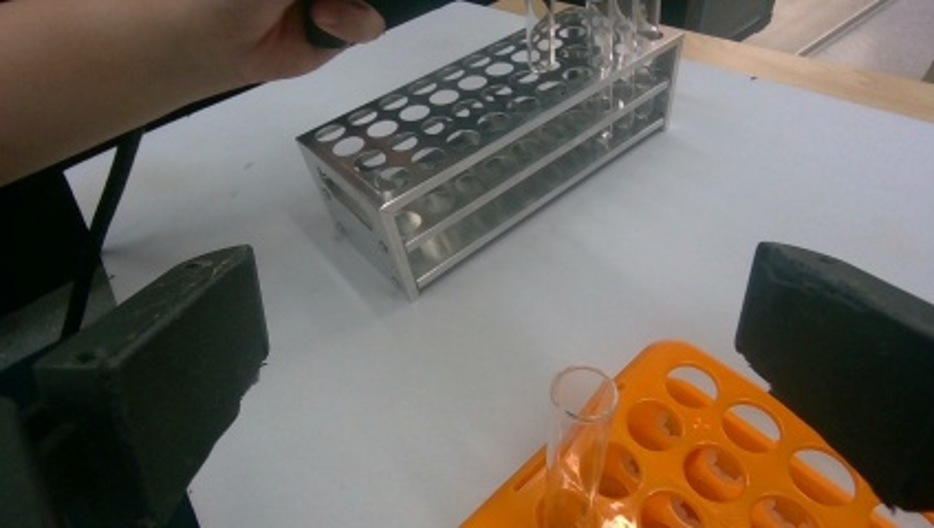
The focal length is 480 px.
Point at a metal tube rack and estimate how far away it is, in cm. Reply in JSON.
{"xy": [439, 163], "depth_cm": 25.2}
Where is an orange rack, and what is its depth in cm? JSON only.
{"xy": [719, 460], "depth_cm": 15.7}
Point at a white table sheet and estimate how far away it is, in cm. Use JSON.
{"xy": [386, 427], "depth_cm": 23.1}
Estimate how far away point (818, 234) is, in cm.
27.6
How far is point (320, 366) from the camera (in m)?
0.261
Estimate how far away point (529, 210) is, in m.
0.312
